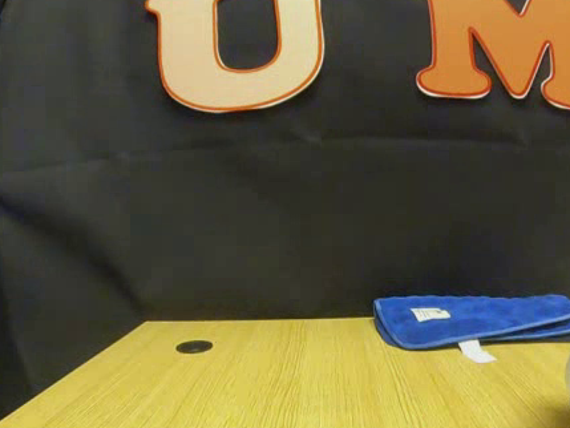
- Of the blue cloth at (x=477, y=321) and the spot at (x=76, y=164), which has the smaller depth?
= blue cloth at (x=477, y=321)
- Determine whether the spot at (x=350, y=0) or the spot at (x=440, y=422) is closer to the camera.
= spot at (x=440, y=422)
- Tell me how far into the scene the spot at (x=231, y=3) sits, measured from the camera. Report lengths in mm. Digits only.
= 684
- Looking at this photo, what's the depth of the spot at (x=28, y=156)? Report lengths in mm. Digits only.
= 687
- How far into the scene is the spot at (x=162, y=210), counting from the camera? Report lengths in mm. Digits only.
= 733
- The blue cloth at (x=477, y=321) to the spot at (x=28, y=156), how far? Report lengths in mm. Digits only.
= 850
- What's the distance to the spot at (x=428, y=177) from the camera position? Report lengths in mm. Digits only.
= 695
